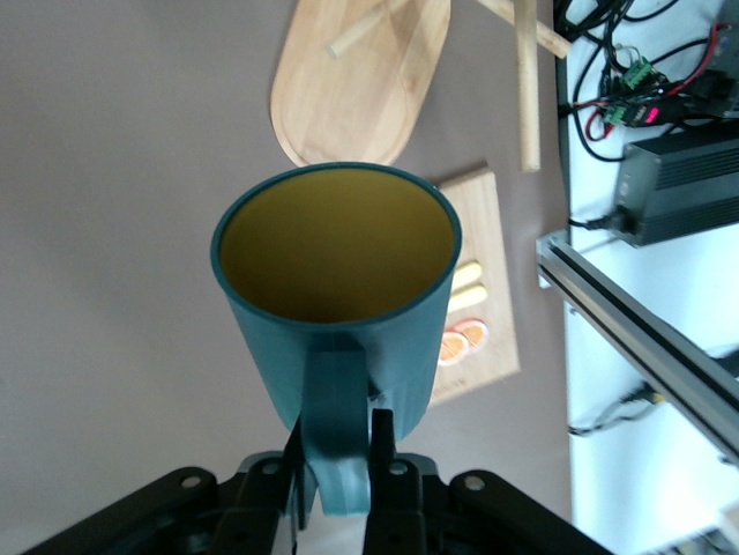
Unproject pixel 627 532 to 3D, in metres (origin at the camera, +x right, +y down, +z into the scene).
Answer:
(0.672, 0.659, 1.171)

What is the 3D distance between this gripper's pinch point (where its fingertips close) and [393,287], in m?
0.067

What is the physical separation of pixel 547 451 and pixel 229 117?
79.8 cm

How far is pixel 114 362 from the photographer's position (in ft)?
1.690

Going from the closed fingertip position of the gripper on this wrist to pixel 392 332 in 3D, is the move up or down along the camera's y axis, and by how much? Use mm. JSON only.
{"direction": "up", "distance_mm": 48}

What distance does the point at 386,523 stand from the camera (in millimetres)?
90

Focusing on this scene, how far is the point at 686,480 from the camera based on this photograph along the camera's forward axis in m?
1.087

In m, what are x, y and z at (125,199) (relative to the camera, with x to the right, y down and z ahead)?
(-0.236, -0.079, 0.423)

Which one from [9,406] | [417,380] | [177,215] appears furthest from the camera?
[9,406]

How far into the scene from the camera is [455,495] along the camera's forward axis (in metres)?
0.107

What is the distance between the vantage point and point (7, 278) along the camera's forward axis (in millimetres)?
435

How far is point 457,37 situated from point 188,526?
0.443m

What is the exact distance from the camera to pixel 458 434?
2.463ft

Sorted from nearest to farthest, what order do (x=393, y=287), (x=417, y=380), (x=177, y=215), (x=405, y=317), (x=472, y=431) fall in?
(x=405, y=317) → (x=417, y=380) → (x=393, y=287) → (x=177, y=215) → (x=472, y=431)

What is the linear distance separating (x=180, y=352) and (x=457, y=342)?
0.349 m

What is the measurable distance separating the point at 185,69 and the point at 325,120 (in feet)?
0.412

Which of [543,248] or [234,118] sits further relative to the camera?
[543,248]

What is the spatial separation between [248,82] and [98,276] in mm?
250

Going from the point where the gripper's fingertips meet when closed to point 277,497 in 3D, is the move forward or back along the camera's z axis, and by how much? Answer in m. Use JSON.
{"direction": "back", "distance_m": 0.059}

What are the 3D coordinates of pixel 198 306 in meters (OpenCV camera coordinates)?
(-0.198, 0.028, 0.504)

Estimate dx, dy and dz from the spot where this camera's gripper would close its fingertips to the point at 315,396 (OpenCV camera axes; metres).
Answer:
(-0.005, -0.032, -0.046)

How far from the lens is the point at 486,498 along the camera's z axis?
10.3cm

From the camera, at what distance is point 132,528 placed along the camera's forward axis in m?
0.095

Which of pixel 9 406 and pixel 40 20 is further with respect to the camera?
pixel 9 406

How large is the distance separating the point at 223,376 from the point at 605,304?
456mm

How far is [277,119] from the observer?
41.0 cm

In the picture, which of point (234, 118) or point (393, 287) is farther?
point (234, 118)
